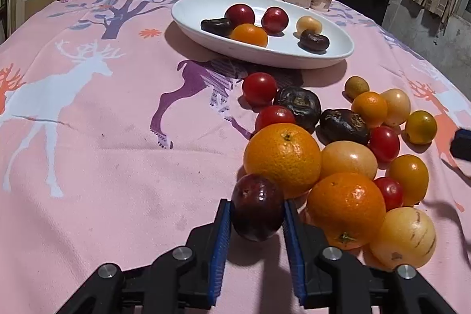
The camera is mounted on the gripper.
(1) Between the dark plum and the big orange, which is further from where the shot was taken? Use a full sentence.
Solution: For the big orange versus the dark plum, the deeper object is the big orange.
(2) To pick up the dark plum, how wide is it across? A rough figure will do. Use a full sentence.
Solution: The estimated width of the dark plum is 2 centimeters.
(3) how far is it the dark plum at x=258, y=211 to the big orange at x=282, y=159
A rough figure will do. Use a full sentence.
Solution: distance from the dark plum to the big orange is roughly 4 centimeters
